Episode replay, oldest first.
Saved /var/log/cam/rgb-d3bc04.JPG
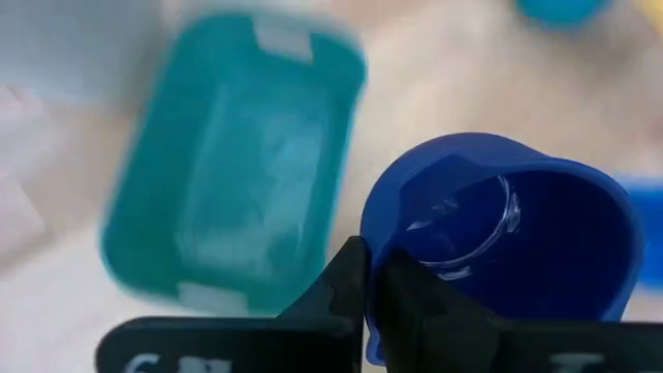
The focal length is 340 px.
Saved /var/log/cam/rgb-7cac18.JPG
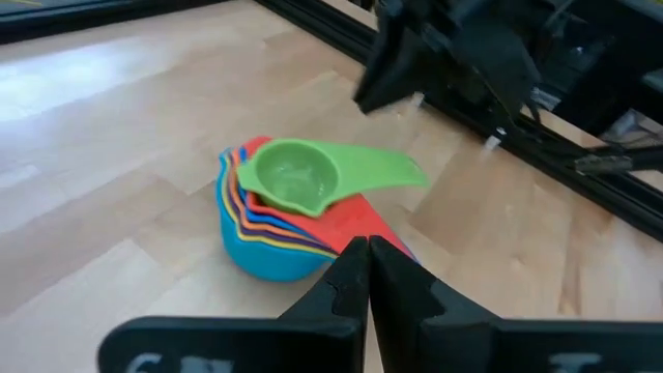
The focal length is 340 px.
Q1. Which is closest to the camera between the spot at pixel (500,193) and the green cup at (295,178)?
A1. the green cup at (295,178)

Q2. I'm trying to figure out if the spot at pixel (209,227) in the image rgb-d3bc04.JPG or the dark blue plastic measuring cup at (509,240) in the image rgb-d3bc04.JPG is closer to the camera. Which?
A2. the dark blue plastic measuring cup at (509,240) in the image rgb-d3bc04.JPG

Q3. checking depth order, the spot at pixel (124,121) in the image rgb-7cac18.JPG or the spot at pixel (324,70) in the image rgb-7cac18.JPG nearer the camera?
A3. the spot at pixel (124,121) in the image rgb-7cac18.JPG

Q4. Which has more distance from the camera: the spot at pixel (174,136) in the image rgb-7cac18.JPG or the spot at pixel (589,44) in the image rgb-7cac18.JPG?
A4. the spot at pixel (589,44) in the image rgb-7cac18.JPG

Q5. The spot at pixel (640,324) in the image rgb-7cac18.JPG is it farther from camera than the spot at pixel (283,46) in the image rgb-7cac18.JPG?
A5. no

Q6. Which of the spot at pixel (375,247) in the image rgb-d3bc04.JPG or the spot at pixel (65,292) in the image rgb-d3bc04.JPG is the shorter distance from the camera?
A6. the spot at pixel (375,247) in the image rgb-d3bc04.JPG

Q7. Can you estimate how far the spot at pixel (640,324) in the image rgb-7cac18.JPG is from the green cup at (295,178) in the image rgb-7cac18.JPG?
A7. 7.3 inches

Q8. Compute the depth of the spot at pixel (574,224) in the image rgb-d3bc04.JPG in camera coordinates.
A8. 4.6 inches

